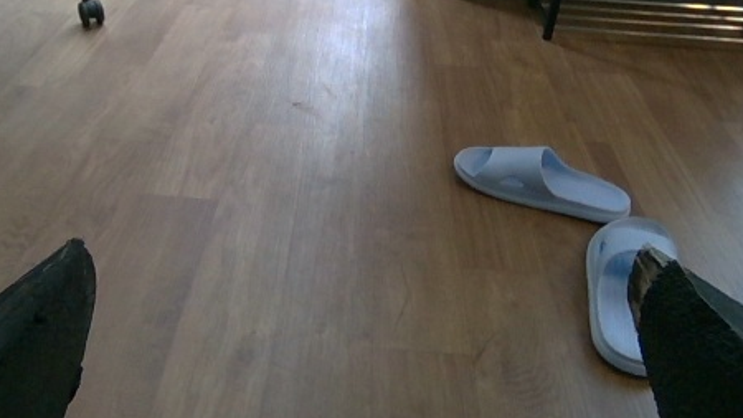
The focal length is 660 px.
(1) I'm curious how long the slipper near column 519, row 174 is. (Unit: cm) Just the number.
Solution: 22.7
